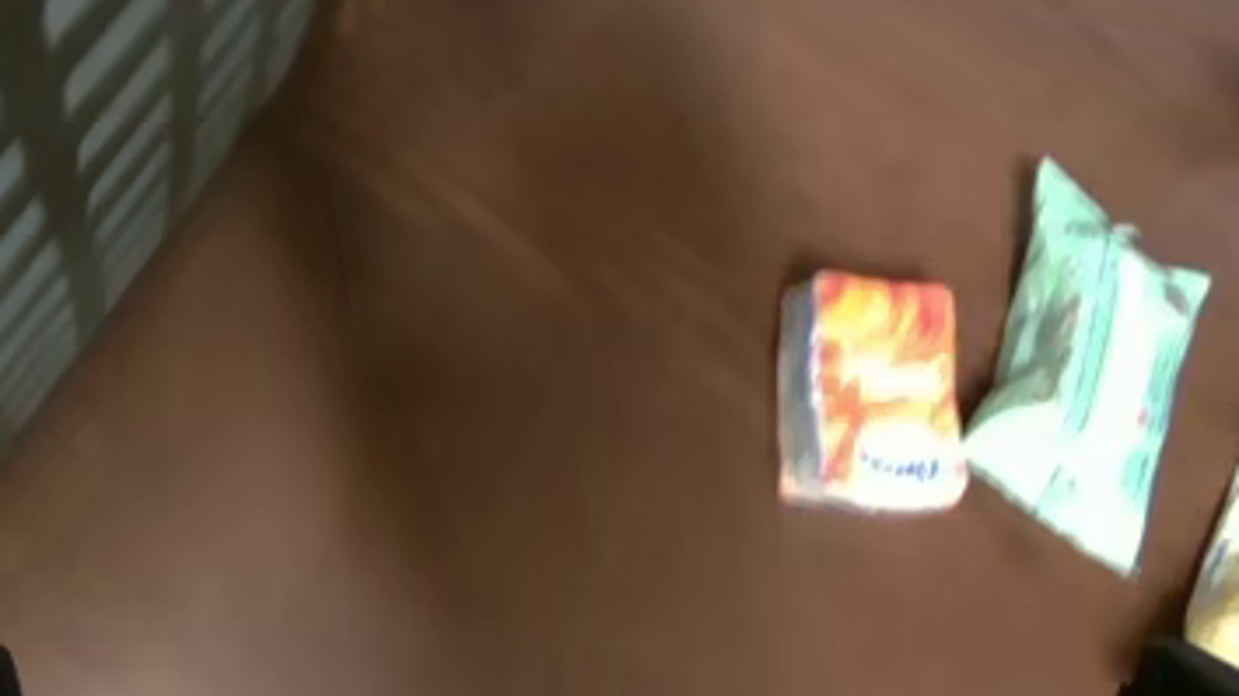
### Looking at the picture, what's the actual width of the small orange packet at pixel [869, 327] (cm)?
6 centimetres

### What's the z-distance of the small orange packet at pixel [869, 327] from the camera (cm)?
37 centimetres

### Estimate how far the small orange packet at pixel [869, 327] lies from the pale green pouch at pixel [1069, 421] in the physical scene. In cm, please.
7 centimetres

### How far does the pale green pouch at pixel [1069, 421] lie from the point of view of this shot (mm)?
371 millimetres

